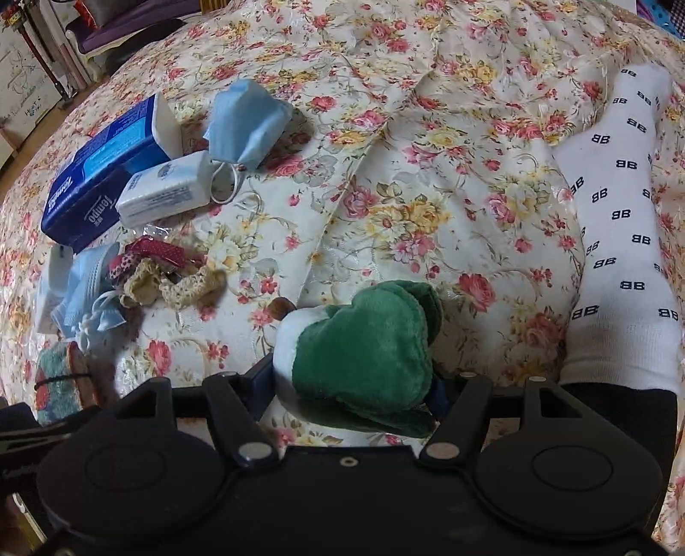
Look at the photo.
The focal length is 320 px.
Q1. Depth estimate for the spot at (95, 158), please. I need it in metres. Roughly is fine. Answer in JSON.
A1. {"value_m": 0.20}

Q2. Determine the distance from the spot at (104, 389) to the spot at (356, 279). I need it in metres. Roughly is fine. Answer in JSON.
A2. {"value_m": 0.20}

Q3. Check whether the distance from the camera to the spot at (241, 75) exceeds 0.57m. Answer in JSON.
A3. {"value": false}

Q4. the spot at (451, 494) or the spot at (494, 200) nearer to camera
Answer in JSON.
A4. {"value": "spot at (451, 494)"}

Q5. Roughly how far is the spot at (95, 158) from the spot at (494, 200) in the actual scene in metres? Roughly is fine. Answer in JSON.
A5. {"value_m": 0.33}

